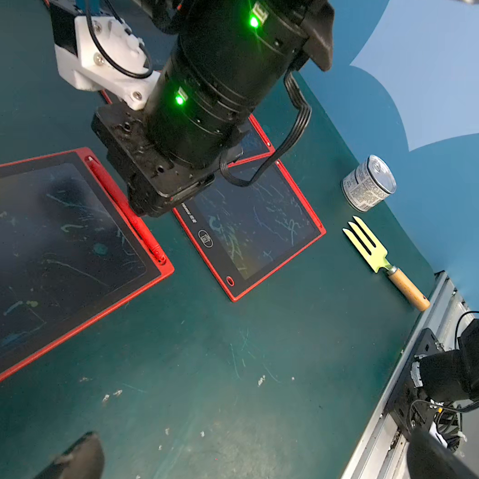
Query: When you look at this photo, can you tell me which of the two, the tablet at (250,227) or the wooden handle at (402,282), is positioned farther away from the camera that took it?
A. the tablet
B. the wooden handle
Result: B
